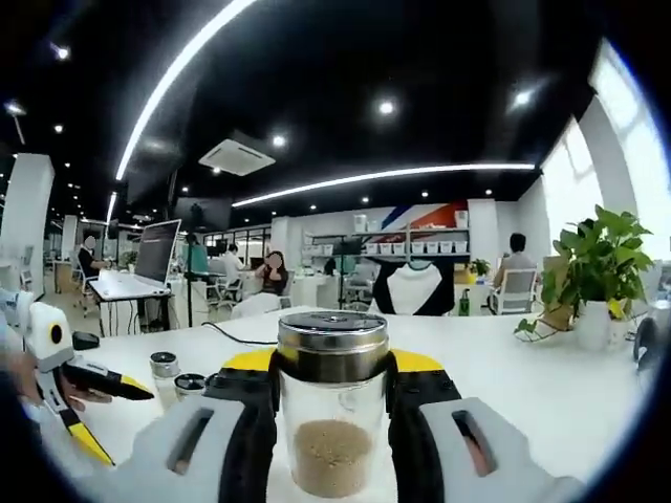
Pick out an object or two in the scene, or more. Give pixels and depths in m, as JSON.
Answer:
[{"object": "bottle", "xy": [331, 414], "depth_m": 0.076}]

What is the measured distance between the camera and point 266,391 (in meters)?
0.065

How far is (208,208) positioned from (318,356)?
7.037 feet

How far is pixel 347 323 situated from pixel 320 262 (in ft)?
17.611

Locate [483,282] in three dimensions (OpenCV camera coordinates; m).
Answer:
(1.851, 0.382, 2.269)

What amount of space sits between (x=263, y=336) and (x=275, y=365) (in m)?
0.591

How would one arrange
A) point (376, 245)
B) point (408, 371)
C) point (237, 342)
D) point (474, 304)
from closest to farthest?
point (408, 371), point (237, 342), point (474, 304), point (376, 245)

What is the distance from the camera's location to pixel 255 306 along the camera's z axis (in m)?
2.174

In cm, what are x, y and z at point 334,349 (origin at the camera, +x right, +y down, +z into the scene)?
(0.0, 3.9, 8.1)

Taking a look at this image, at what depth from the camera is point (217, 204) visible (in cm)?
188.2

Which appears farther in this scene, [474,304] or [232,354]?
[474,304]

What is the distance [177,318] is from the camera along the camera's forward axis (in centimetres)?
160.7

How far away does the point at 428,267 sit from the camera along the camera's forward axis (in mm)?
1046

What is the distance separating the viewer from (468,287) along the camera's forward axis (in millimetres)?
2252

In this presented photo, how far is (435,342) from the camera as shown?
559mm

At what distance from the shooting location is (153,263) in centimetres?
61.3

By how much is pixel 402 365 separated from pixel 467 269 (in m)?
2.944

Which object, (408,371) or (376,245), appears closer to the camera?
(408,371)
